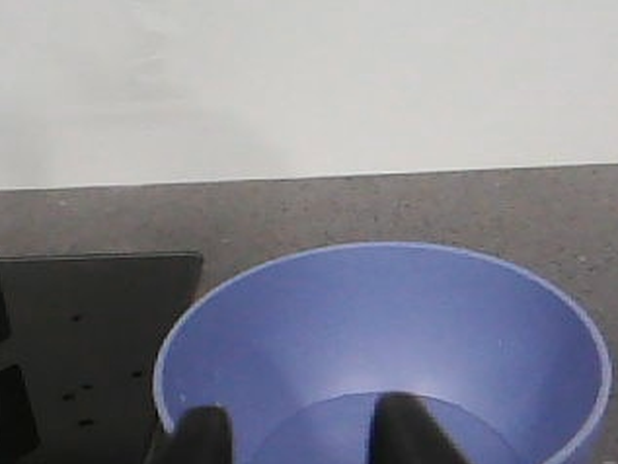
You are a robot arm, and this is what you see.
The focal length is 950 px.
In camera coordinates, the surface at (422,277) has a depth of 16 inches.
From the viewpoint of this photo, the lighter blue round bowl at pixel (316,348) is 16 inches away.
The surface at (119,180) has a depth from the camera of 24 inches.
The surface at (262,275) is at a depth of 15 inches.
From where the picture was taken, the surface at (309,260) is about 16 inches away.
Measured from the camera, the surface at (599,84) is 23 inches away.
The surface at (422,277) and the lighter blue round bowl at pixel (316,348) sit about 2 inches from each other.
Measured point to point, the surface at (599,84) and the surface at (309,260) are 11 inches apart.
